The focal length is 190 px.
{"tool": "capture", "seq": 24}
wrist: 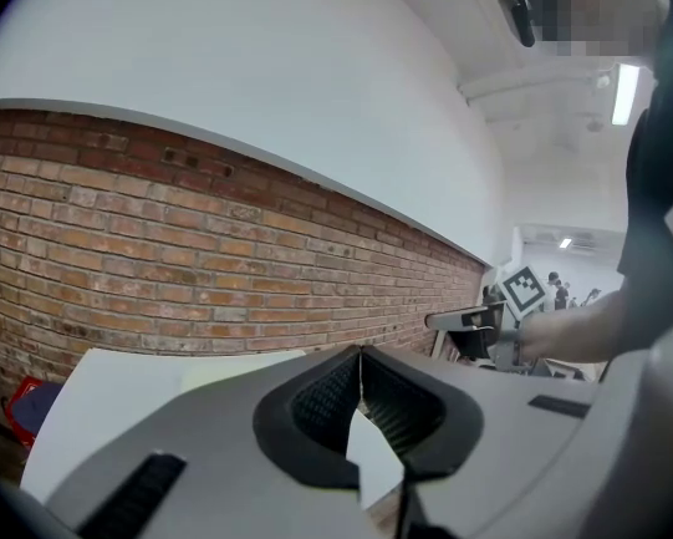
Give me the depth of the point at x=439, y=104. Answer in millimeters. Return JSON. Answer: {"value_mm": 880}
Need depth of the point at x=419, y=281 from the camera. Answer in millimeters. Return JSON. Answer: {"value_mm": 1254}
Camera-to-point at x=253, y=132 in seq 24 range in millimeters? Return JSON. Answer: {"value_mm": 424}
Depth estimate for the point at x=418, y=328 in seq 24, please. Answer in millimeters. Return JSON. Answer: {"value_mm": 1366}
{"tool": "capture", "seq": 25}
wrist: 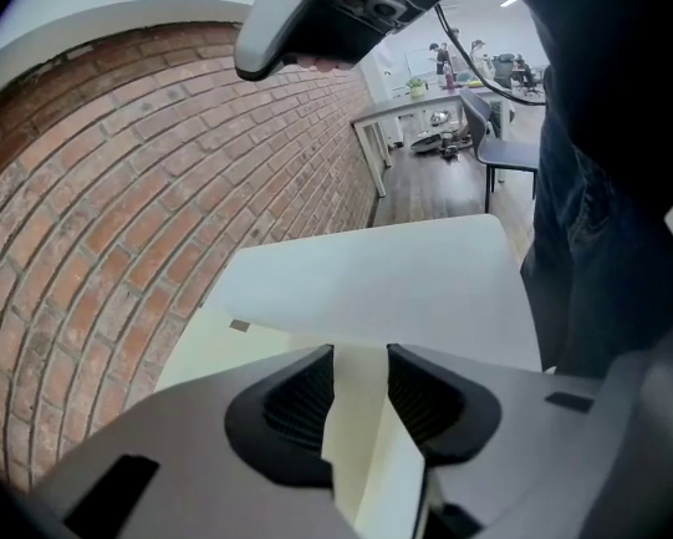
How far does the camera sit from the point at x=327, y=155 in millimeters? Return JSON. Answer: {"value_mm": 957}
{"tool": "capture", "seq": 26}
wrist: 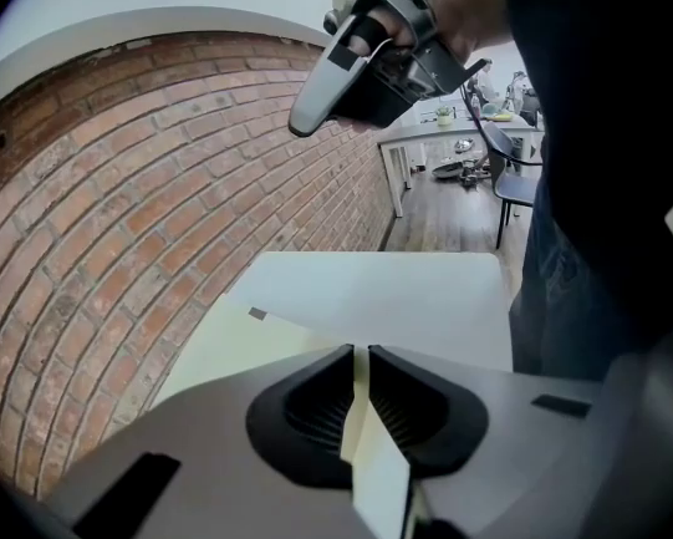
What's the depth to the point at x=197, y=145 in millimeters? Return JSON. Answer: {"value_mm": 374}
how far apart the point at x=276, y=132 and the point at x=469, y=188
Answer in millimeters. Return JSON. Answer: {"value_mm": 2069}
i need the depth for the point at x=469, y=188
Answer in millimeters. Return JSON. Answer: {"value_mm": 1680}
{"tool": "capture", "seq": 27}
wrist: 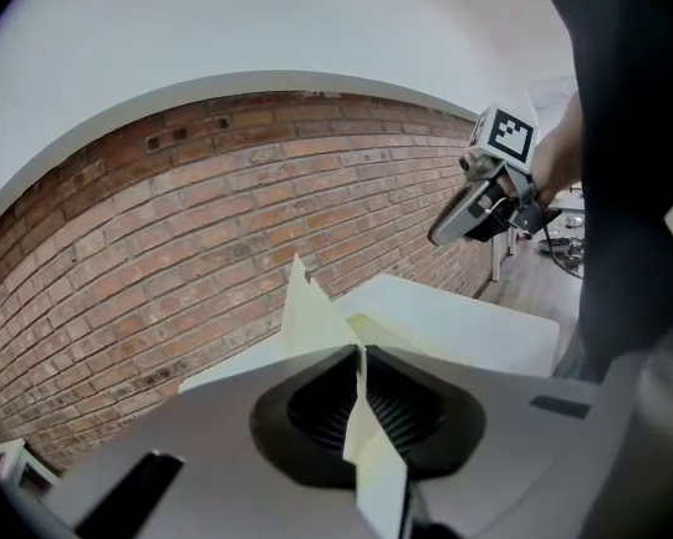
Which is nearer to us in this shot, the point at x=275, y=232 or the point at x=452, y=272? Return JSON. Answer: {"value": "point at x=275, y=232"}
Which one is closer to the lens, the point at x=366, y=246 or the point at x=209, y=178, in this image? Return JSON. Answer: {"value": "point at x=209, y=178"}
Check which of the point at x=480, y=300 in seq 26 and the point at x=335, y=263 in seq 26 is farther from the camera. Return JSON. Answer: {"value": "point at x=335, y=263 in seq 26"}
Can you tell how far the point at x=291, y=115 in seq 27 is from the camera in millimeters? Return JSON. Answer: {"value_mm": 472}
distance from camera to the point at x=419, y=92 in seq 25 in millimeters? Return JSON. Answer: {"value_mm": 1086}
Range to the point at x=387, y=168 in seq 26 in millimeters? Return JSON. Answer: {"value_mm": 1473}
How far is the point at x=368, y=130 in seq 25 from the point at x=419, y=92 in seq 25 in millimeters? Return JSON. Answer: {"value_mm": 571}
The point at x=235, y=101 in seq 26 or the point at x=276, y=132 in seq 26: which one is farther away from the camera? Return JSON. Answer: {"value": "point at x=276, y=132 in seq 26"}
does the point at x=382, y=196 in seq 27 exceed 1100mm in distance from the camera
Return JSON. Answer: {"value": false}
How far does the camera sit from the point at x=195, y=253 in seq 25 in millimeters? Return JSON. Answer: {"value_mm": 415}
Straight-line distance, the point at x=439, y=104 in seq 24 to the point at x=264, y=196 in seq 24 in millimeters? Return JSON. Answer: {"value_mm": 1296}
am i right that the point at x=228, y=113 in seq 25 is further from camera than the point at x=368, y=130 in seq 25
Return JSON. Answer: {"value": false}
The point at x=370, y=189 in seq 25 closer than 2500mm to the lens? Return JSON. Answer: {"value": true}
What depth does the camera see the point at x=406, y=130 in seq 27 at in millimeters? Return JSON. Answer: {"value_mm": 692}
